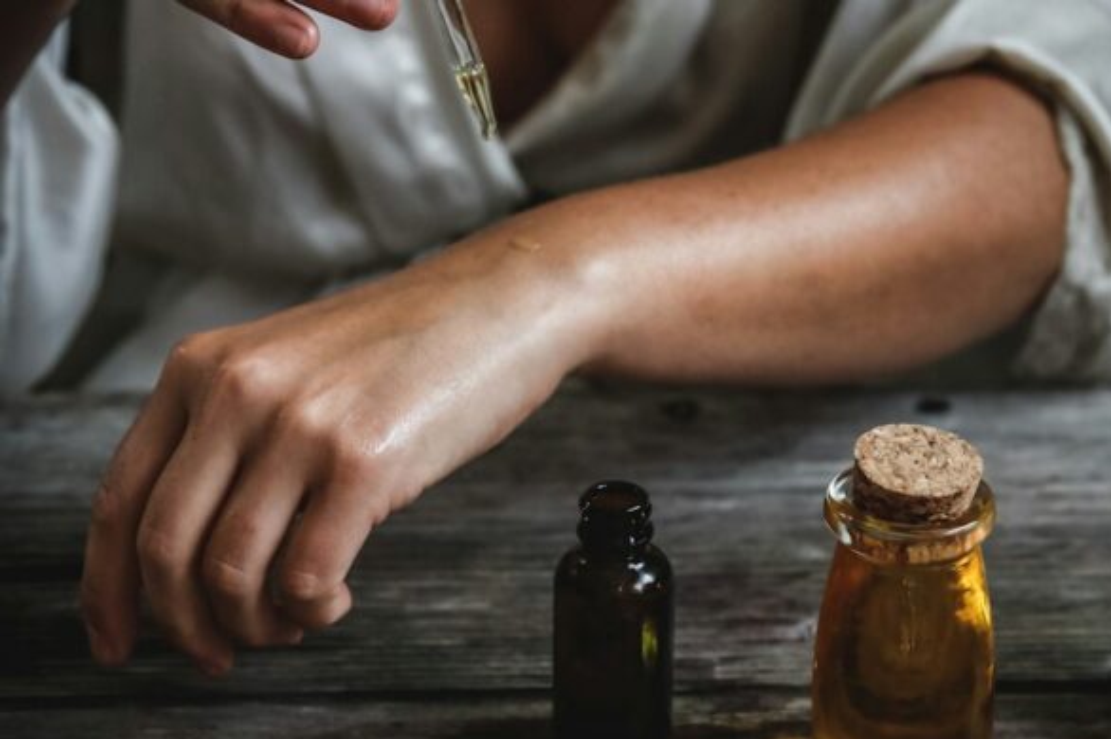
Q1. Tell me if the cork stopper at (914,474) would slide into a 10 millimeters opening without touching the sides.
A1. no

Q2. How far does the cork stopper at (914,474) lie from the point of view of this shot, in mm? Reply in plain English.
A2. The cork stopper at (914,474) is at a depth of 565 millimeters.

